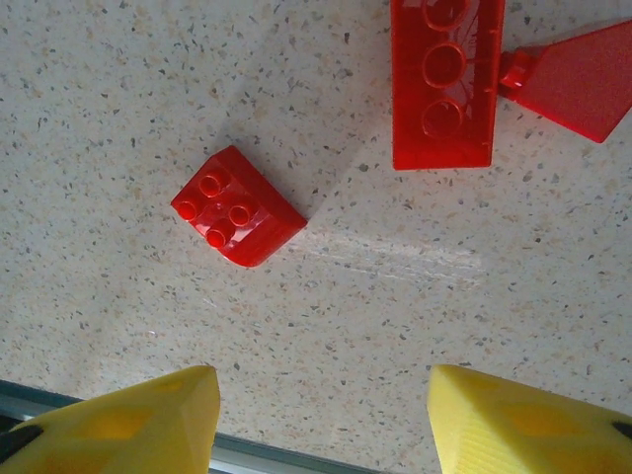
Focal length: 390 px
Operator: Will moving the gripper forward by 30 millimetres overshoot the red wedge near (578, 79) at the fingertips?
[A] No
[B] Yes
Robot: A
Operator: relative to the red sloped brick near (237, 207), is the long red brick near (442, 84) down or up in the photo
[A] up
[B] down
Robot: A
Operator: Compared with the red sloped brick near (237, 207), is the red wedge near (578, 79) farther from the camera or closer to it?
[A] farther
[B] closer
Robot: B
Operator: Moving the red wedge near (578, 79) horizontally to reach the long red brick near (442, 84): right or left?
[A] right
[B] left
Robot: B
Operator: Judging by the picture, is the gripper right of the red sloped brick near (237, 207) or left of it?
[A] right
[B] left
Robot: A
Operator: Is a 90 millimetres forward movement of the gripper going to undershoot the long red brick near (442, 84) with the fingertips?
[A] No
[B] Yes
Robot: A
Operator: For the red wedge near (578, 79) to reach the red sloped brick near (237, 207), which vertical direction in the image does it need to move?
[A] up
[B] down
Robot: B
